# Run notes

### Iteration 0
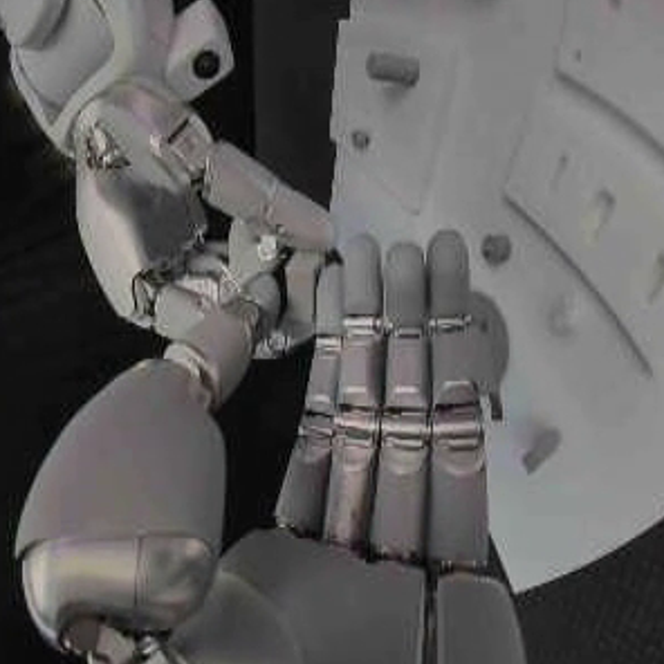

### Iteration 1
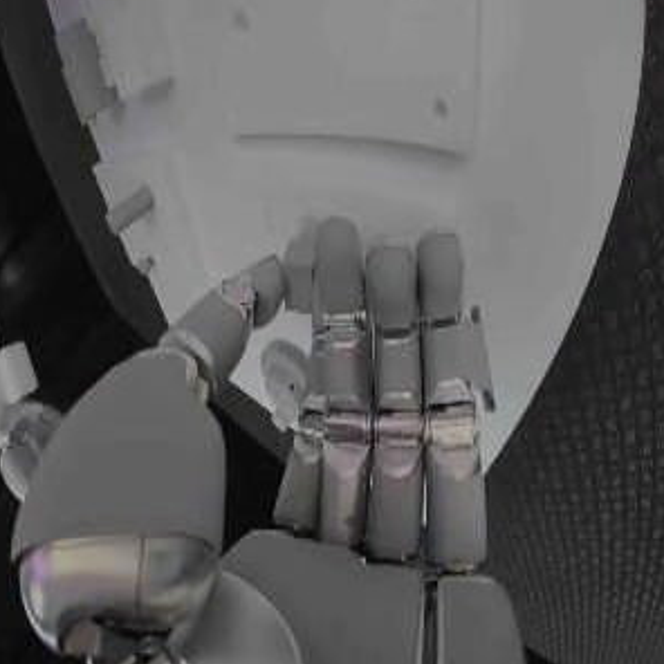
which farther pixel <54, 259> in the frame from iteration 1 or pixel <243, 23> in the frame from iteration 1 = Pixel <54, 259> in the frame from iteration 1
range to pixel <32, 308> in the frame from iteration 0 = 0.729 metres
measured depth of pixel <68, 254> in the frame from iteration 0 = 0.869 metres
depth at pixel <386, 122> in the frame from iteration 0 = 0.235 metres
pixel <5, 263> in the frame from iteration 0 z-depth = 0.813 metres
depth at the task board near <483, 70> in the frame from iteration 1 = 0.079 metres
